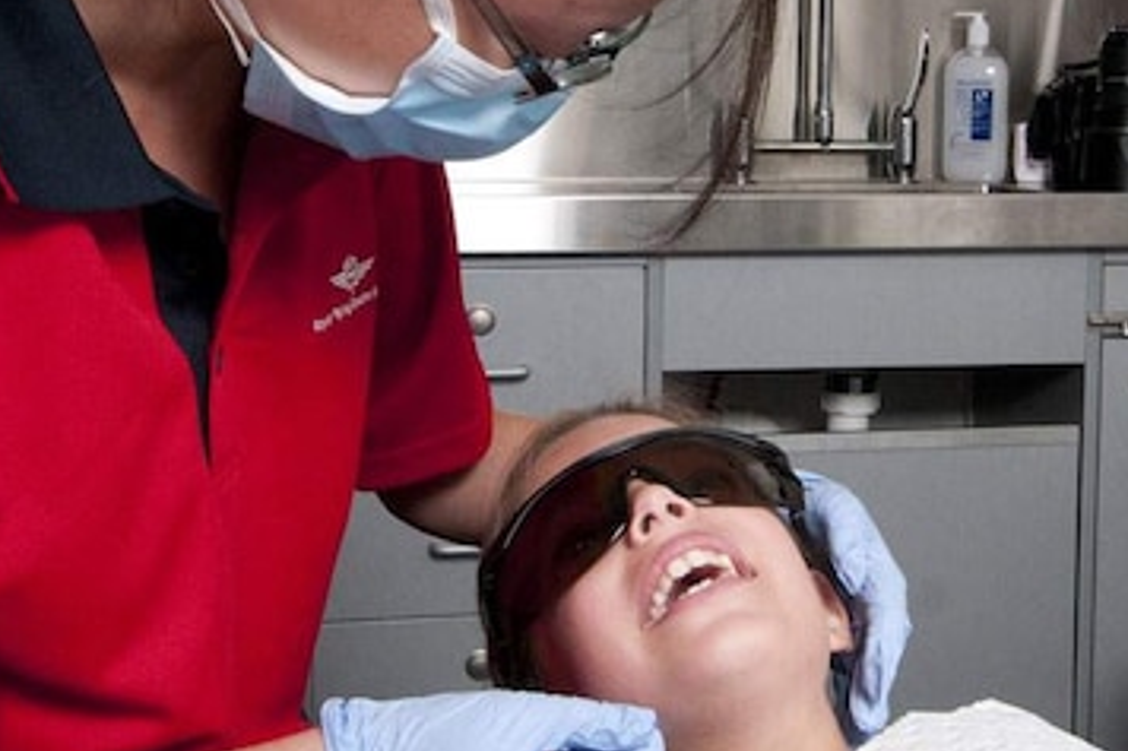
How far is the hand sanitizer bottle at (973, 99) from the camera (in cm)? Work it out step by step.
Edge pixels: (976, 10), (972, 187)
Real span ≈ 28.7 cm
Span in pixels = √((976 − 972)² + (187 − 10)²) = 177 px
Focal length ≈ 1620 px
Depth = focal length × real span ÷ span in pixels = 1620 × 28.7 ÷ 177 = 262.7 cm
